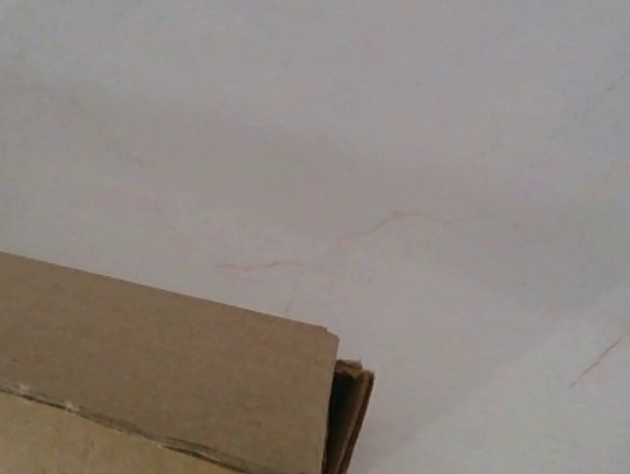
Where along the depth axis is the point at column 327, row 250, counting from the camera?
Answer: 282 millimetres
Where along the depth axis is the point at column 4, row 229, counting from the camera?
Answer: 288 millimetres
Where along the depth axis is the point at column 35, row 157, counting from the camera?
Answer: 299 millimetres
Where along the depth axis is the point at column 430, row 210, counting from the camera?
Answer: 286 millimetres
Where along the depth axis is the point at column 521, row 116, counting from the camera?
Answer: 298 millimetres
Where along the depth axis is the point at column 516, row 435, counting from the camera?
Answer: 256 millimetres
